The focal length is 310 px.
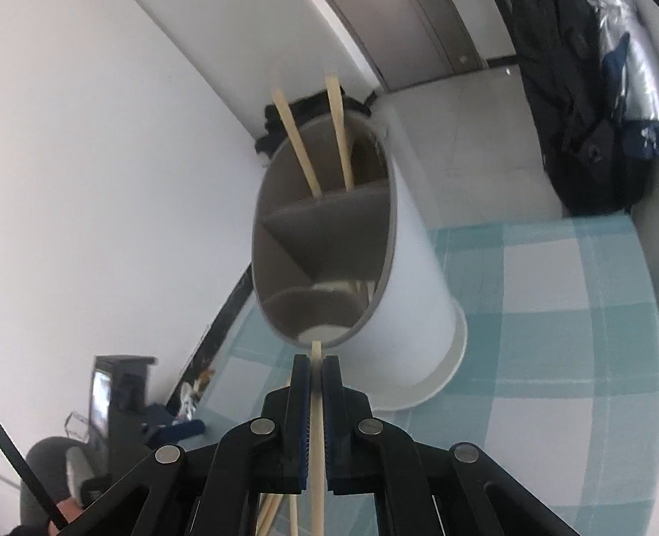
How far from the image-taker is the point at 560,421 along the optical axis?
0.456 ft

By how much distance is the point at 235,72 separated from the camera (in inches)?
48.83

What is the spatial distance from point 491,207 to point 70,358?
4.707 ft

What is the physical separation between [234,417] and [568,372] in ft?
1.000

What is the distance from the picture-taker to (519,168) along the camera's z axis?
0.914 metres

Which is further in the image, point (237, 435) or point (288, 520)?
point (288, 520)

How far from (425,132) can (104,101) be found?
1454 millimetres

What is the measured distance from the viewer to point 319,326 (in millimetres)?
178

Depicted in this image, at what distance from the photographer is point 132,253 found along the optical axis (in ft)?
2.953

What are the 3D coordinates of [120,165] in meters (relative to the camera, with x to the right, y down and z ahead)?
(-0.716, -0.369, 0.852)

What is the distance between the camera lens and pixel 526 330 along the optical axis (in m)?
0.196

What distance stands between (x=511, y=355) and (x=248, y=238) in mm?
1203

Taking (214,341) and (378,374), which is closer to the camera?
(378,374)

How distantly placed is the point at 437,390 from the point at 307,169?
17.4cm

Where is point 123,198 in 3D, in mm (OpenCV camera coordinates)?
(-699, -248, 868)

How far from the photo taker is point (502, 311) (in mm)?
219

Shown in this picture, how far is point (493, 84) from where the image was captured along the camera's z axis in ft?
4.854

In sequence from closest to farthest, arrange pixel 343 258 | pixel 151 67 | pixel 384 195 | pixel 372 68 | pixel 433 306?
1. pixel 384 195
2. pixel 433 306
3. pixel 343 258
4. pixel 151 67
5. pixel 372 68

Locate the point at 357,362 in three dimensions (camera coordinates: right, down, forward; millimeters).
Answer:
(16, 52, 164)

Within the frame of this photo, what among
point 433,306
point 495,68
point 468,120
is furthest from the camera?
point 495,68

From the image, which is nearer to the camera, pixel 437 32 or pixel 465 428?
pixel 465 428

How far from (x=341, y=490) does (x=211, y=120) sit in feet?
4.433

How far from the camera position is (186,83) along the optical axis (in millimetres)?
1018
